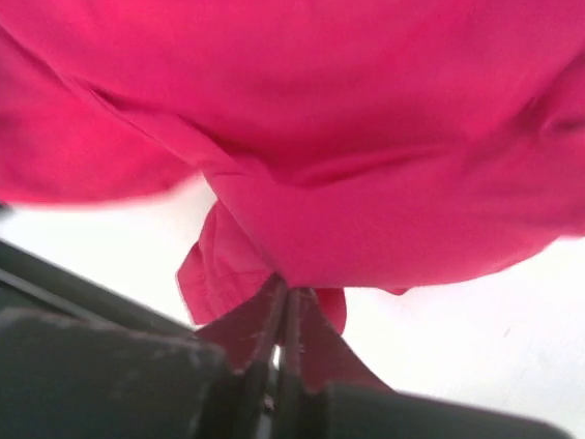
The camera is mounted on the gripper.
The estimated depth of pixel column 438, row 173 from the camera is 193 millimetres.
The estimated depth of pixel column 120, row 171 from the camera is 247 millimetres.
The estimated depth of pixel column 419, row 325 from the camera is 280 millimetres.
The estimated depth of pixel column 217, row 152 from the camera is 201 millimetres.
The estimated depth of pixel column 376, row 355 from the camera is 287 millimetres.
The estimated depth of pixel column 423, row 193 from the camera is 193 millimetres.
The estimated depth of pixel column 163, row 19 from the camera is 183 millimetres.
